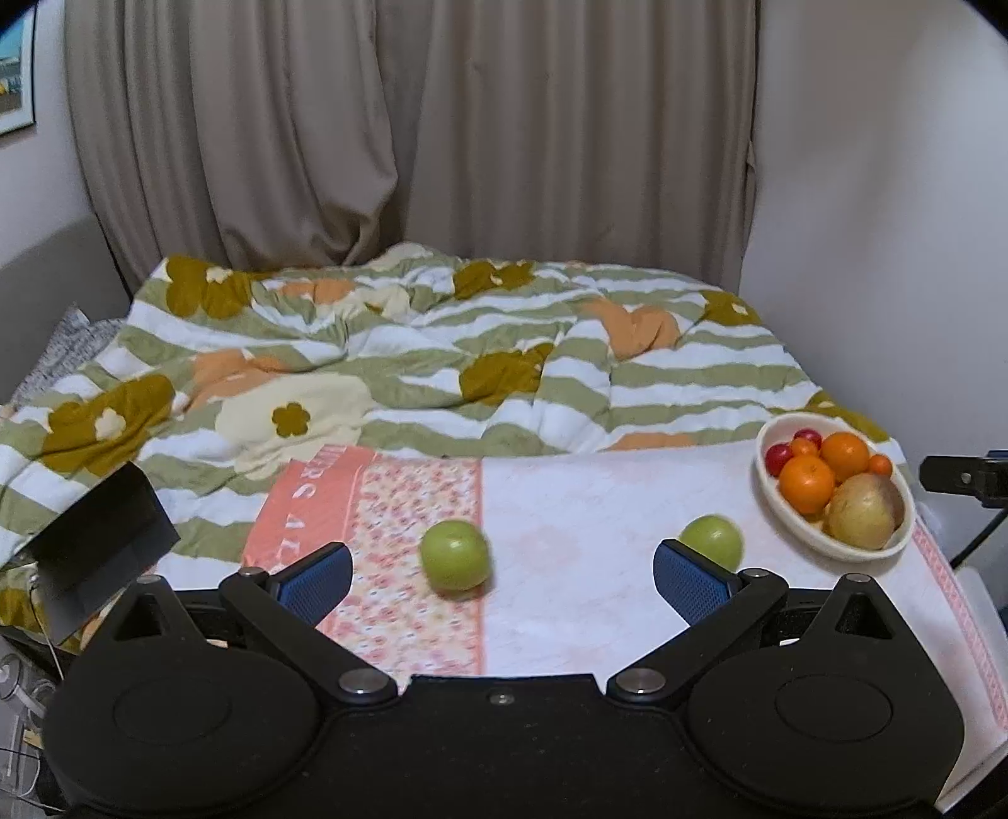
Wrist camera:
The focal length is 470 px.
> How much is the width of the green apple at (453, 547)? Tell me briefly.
Just about 4.9 centimetres.
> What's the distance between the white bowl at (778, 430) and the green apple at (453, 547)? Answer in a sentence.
That's roughly 36.3 centimetres.
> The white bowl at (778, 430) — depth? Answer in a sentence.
The depth is 44.4 centimetres.
